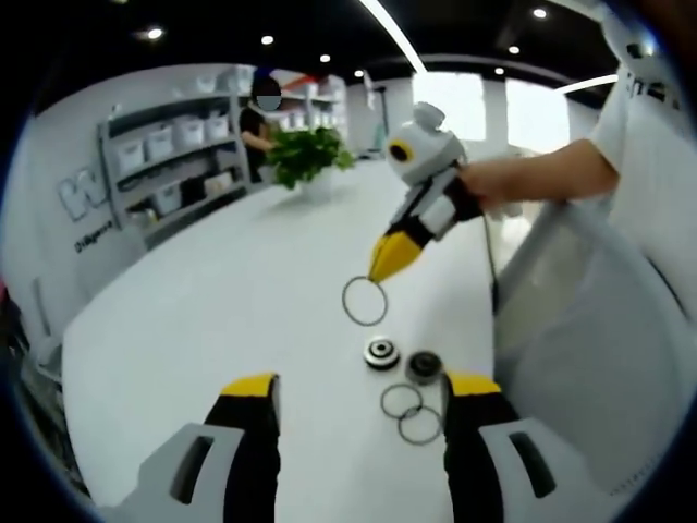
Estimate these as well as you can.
Depth comparison between the spot at pixel (548, 219) and the spot at pixel (192, 108): which is farther? Answer in a sentence. From the camera's viewpoint, the farther of the spot at pixel (548, 219) and the spot at pixel (192, 108) is the spot at pixel (192, 108).
